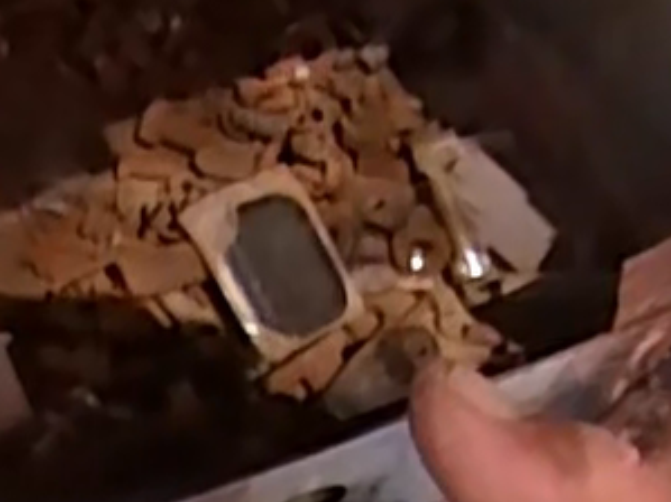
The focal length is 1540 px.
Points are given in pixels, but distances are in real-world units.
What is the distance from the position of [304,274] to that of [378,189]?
0.032 meters

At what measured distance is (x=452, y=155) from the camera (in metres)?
0.381

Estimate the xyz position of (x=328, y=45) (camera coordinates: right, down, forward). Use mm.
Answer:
(-2, -55, 411)

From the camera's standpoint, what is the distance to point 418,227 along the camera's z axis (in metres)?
0.378

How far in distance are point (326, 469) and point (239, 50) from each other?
0.467 feet

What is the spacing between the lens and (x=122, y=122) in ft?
1.295

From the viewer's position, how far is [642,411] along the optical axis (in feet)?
1.143

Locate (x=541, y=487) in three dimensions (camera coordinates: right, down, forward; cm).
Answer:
(3.1, 3.5, 23.3)

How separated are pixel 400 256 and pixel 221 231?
0.154ft

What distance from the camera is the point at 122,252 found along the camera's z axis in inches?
14.55

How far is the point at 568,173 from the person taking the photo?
15.73 inches

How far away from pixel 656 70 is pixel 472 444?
0.477 ft

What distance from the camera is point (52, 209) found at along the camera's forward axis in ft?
1.235

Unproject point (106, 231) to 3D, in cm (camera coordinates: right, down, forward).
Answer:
(-5.6, -0.5, 37.3)

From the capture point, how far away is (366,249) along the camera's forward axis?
0.371 m

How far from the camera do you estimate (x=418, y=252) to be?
37.6 cm
